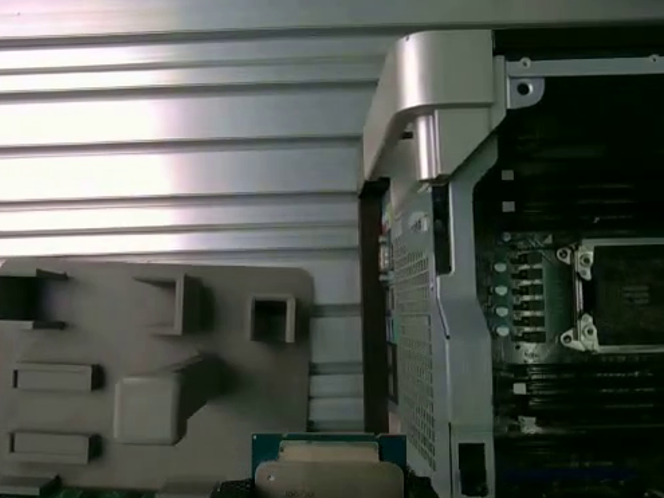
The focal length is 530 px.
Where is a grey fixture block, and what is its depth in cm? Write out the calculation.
Position in the image: (28, 444)
Edges: (12, 445), (96, 450)
Apparent size = √((96 − 12)² + (450 − 445)²) = 84 px
Actual size ≈ 5.7 cm
Distance from the camera = focal length × actual size ÷ apparent size = 530 × 5.7 ÷ 84 = 36.0 cm
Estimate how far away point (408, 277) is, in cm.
27.4
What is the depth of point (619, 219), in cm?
34.8
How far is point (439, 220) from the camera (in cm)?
21.7
